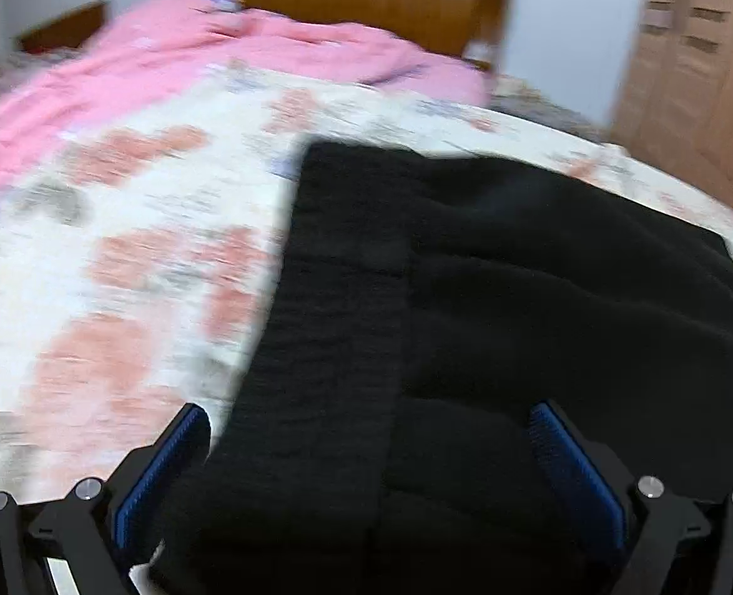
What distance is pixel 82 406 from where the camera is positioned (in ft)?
0.458

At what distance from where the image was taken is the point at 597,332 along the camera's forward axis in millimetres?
126

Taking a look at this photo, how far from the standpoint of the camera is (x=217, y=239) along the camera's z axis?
236 millimetres

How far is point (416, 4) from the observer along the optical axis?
1.222m

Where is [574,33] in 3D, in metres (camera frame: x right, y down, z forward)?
(0.908, -1.164, 1.209)

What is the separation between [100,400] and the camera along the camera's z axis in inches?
5.70

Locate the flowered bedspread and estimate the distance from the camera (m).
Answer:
(122, 264), 0.210 m

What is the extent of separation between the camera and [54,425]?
0.422 ft

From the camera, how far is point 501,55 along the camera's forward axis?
1.407 m

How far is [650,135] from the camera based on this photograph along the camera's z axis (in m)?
1.022

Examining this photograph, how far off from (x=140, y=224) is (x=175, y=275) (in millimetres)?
71

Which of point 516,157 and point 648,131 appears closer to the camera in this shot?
point 516,157

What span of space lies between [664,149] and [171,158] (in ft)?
4.524

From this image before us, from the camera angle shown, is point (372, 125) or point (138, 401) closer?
point (138, 401)

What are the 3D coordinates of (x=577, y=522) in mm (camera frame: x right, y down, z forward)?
(48, 51, 67)

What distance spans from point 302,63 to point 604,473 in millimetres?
968

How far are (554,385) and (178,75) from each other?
852mm

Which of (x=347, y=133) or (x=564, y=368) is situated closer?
(x=564, y=368)
